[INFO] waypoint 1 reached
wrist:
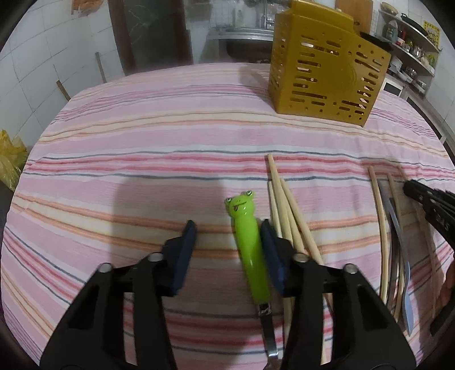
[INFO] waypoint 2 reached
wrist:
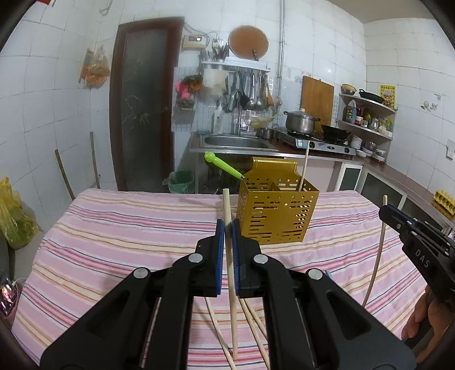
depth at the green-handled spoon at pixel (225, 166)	325 millimeters
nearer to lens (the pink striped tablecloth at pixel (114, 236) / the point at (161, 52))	The pink striped tablecloth at pixel (114, 236)
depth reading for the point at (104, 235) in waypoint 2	302 millimeters
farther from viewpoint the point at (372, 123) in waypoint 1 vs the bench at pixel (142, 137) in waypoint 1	The point at (372, 123) in waypoint 1
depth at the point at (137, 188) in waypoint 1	141 millimeters
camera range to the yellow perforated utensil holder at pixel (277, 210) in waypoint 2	319 millimeters
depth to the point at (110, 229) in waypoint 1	118 millimeters
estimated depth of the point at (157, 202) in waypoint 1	134 millimeters
